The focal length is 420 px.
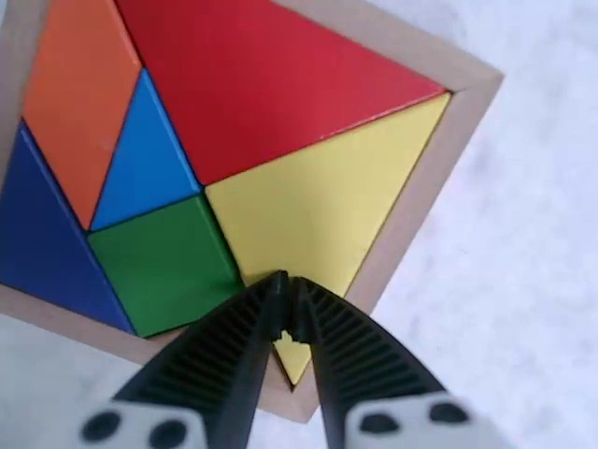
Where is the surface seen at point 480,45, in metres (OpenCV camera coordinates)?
(0.044, -0.046, 0.109)

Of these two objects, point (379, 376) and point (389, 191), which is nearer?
point (379, 376)

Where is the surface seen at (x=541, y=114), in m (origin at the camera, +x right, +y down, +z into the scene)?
(0.063, -0.030, 0.114)

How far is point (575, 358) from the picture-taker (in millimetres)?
137

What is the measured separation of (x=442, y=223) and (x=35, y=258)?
0.12 meters

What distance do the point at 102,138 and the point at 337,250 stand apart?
0.230 ft

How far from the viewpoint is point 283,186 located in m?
0.12

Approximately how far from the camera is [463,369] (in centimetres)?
13.9

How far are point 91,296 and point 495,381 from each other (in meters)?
0.13

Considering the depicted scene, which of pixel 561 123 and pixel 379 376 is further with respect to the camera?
pixel 561 123

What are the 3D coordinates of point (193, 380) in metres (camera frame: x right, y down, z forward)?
(-0.024, 0.032, 0.087)

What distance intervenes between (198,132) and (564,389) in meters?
0.14

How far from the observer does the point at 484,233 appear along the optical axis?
12.5cm

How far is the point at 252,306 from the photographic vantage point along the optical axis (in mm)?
110

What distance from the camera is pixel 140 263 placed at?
122 millimetres

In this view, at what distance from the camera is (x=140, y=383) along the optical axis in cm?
8.4

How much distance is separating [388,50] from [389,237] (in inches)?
1.94

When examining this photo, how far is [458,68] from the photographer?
106 mm

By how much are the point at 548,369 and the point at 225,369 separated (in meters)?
0.11

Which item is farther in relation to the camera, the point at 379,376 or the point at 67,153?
the point at 67,153

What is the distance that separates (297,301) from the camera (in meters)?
0.11
